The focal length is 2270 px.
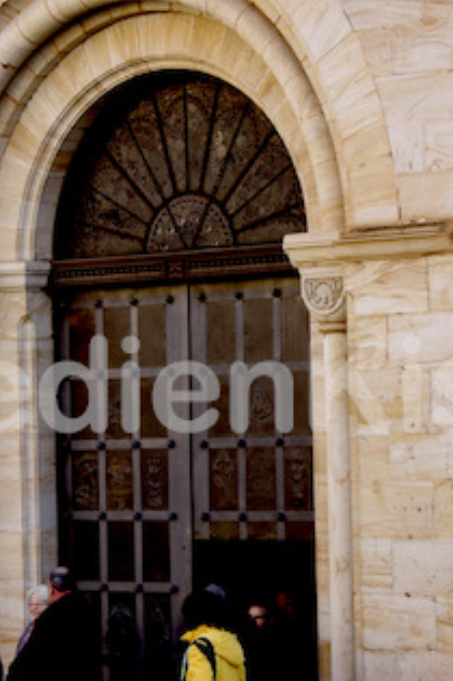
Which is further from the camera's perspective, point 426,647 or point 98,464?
point 98,464

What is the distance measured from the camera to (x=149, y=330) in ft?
42.2

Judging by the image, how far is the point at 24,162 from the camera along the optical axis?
13.1 metres

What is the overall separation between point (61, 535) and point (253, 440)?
1.46m

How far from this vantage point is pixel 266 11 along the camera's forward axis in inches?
463

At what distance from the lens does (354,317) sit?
11231mm

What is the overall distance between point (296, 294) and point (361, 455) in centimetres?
140

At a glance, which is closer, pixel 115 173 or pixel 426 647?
pixel 426 647

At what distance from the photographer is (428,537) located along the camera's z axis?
35.8ft

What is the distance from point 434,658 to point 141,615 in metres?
2.35

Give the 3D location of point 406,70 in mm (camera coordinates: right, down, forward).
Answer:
(871, -1310, 11037)

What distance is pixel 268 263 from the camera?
12.4 m

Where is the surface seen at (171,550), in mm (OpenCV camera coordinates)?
(-306, 1173, 12622)

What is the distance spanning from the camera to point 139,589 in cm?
1271

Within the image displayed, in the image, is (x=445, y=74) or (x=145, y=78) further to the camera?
(x=145, y=78)

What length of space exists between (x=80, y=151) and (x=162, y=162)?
0.59 meters

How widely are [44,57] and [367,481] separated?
3.40 meters

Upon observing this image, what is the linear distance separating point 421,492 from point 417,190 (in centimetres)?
146

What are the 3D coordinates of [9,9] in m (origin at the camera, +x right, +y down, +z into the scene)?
(-1.22, -1.87, 12.80)

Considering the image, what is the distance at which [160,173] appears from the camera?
1285 cm

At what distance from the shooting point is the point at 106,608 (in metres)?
12.8
